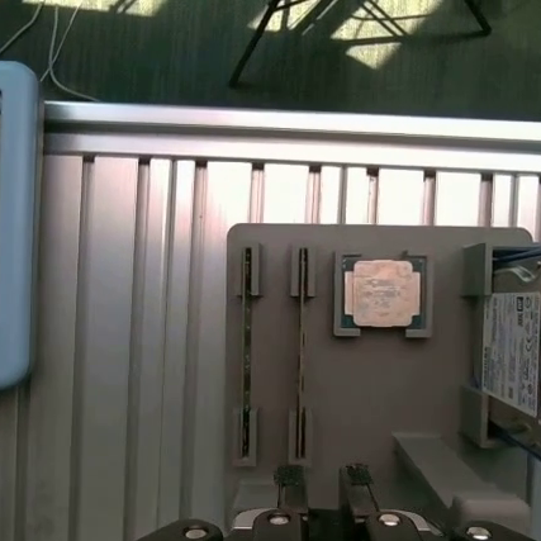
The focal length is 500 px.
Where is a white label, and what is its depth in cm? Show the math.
Location: (511, 342)
Edges: (509, 405), (513, 293)
Size in the image = √((513 - 509)² + (405 - 293)²) = 112 px
Actual size ≈ 6.1 cm
Depth = focal length · actual size / size in the image = 500 · 6.1 / 112 = 27.2 cm
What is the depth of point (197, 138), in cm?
35.0
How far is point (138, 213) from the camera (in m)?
0.352
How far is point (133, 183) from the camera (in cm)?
34.9
